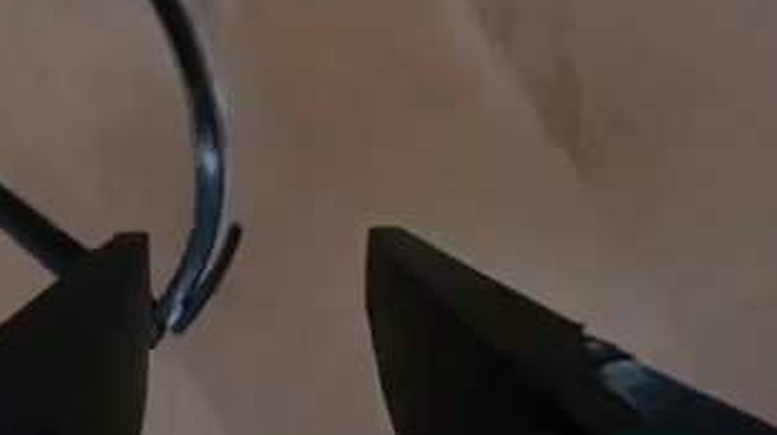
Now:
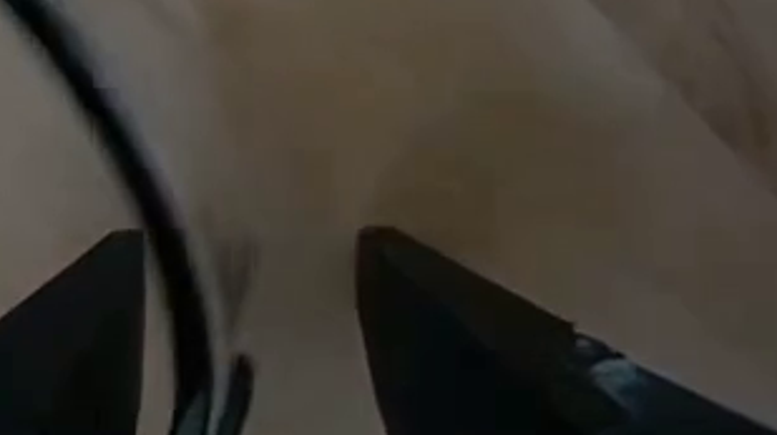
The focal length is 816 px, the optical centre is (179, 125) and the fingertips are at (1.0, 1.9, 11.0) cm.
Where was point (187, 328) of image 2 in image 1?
[206, 216]
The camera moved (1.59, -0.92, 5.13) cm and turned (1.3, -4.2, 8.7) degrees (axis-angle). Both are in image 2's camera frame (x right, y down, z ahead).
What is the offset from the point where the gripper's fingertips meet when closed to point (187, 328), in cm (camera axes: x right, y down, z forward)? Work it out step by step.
Match in image 1: (206, 216)
Lens distortion: small
Corrected for the turn = (206, 216) rotated by (-1.3, 4.2, -8.7) degrees = (281, 226)
Parallax in y = 226 - 328 = -102 px
Pixels from centre = 226 - 125 = 101 px
Depth = (focal length * move down - pixels from centre * move ahead) / parallax = (816 * (-0.92) - 101 * 5.13) / (-102) = (-750.72 - 518.13) / (-102) = -1268.85 / (-102) = 12.4 cm
Right of the camera = (x - centre x) * depth / focal length = (187 - 179) * 12.4 / 816 = 0.1 cm
Down from the camera = (y - centre y) * depth / focal length = (328 - 125) * 12.4 / 816 = 3.1 cm
Offset = (right, down, depth) - fingertips = (0.1, 3.1, 12.4) - (1.0, 1.9, 11.0) = (-0.9, 1.2, 1.4) cm
Would closing now pinch that exact spot? maybe
